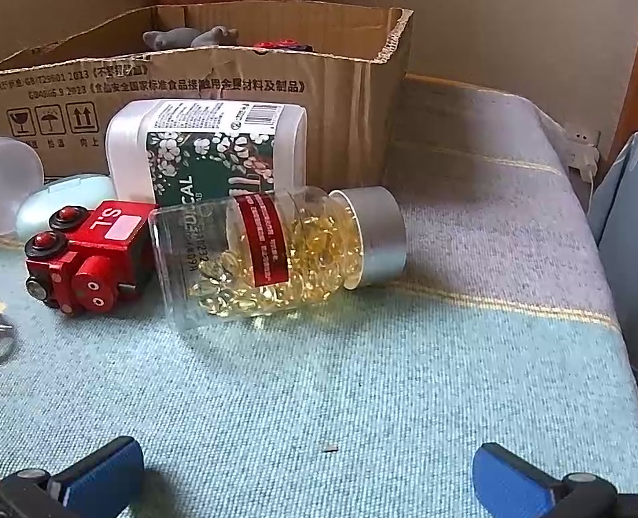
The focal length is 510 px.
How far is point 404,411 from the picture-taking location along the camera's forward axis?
16.4 cm

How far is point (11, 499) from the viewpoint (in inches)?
2.75

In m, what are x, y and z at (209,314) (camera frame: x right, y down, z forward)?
(-0.043, 0.022, 0.199)

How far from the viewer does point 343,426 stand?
0.158 metres

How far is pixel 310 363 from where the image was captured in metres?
0.180

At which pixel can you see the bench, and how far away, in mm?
[327, 378], 175 mm

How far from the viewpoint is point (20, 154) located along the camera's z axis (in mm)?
240

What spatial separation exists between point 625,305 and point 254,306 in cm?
73.7

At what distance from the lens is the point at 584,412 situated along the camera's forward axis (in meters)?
0.164

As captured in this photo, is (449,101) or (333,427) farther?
(449,101)

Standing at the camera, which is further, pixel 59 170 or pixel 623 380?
pixel 59 170

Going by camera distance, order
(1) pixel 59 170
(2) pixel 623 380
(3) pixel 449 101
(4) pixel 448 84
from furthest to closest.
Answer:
1. (4) pixel 448 84
2. (3) pixel 449 101
3. (1) pixel 59 170
4. (2) pixel 623 380

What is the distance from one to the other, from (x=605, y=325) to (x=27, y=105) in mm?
327

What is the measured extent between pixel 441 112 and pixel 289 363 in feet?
0.948

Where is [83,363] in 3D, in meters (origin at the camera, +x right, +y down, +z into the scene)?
(-0.089, 0.037, 0.176)

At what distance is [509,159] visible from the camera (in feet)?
1.092

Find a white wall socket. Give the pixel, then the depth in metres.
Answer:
[585,139], 1.045 metres

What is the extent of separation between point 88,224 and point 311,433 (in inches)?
5.01

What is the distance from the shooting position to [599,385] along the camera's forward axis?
0.571 ft
